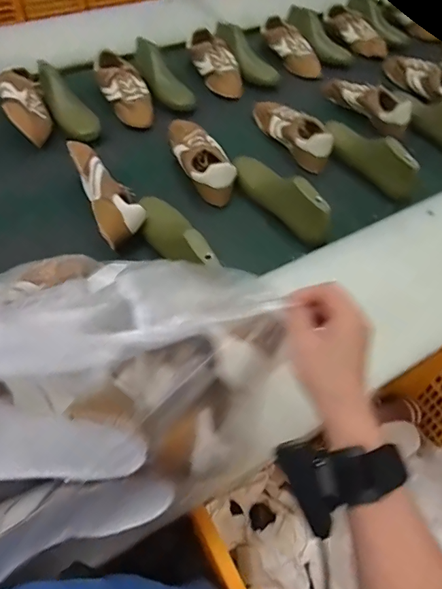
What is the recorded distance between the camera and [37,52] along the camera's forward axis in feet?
4.076

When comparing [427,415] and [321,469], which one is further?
[427,415]

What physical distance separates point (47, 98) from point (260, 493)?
97.5 cm

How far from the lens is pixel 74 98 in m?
1.010

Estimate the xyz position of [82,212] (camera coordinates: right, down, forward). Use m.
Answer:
(-0.256, -0.151, 0.795)

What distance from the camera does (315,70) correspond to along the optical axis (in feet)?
4.052

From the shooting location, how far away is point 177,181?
3.031ft

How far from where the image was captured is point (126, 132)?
1.006m

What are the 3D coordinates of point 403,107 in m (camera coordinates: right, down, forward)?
(0.428, -0.439, 1.008)

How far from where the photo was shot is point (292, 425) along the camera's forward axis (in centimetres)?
41.7

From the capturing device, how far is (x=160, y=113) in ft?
3.447

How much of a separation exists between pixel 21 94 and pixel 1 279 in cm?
68.6

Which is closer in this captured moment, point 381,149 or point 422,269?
point 422,269

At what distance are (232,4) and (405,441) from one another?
147.4 cm

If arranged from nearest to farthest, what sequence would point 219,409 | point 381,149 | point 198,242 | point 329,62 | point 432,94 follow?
point 219,409 → point 198,242 → point 381,149 → point 432,94 → point 329,62

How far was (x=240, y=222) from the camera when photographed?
879 mm

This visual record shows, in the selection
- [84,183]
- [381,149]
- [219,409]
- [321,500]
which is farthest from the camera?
[381,149]

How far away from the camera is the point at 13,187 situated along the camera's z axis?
856 millimetres

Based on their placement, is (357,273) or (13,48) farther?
(13,48)

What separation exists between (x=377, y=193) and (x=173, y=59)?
2.170 feet

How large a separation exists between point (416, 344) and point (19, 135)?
36.26 inches

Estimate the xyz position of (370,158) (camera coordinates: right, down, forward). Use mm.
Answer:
(333, -303, 956)

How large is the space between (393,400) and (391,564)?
0.793 metres
